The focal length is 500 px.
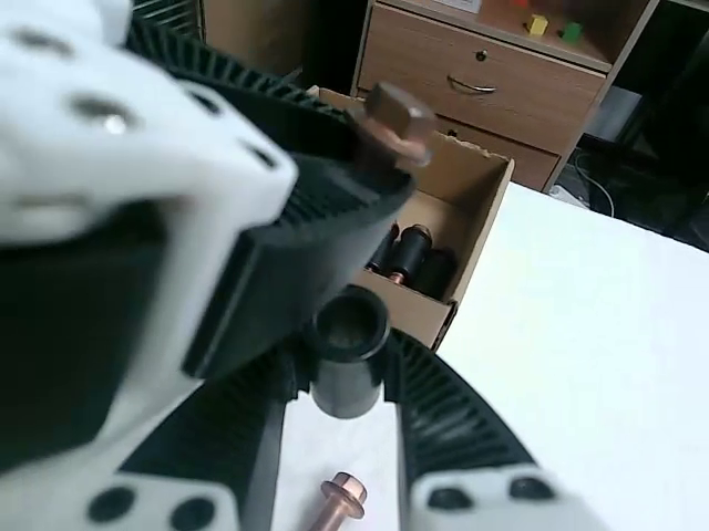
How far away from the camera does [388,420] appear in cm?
27.8

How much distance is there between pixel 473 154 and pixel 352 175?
332mm

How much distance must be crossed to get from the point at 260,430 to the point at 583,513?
0.185ft

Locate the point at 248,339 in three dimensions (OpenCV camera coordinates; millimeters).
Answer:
(-18, 11, 76)

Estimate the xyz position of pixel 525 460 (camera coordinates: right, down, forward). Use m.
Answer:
(0.028, 0.034, 0.088)

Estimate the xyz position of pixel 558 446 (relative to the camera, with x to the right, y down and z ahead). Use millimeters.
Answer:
(115, 107, 296)

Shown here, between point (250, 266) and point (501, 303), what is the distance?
322 mm

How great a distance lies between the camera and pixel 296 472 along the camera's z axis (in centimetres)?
25.3

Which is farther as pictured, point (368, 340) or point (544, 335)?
point (544, 335)

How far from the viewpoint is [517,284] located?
0.385m

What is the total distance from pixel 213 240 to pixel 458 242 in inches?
14.73

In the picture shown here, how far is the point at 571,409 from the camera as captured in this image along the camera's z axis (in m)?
0.314

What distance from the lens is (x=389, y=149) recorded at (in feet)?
0.373

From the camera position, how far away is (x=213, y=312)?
70 millimetres

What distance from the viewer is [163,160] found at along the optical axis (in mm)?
57

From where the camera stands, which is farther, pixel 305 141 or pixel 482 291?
pixel 482 291

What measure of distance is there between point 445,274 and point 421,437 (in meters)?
0.285

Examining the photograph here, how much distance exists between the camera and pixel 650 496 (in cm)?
28.5

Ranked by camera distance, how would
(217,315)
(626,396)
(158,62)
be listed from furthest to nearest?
1. (626,396)
2. (158,62)
3. (217,315)

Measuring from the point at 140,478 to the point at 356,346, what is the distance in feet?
0.182

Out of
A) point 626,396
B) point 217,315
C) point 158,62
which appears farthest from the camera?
point 626,396

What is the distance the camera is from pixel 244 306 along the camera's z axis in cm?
7.1

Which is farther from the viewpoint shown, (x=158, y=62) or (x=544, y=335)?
(x=544, y=335)
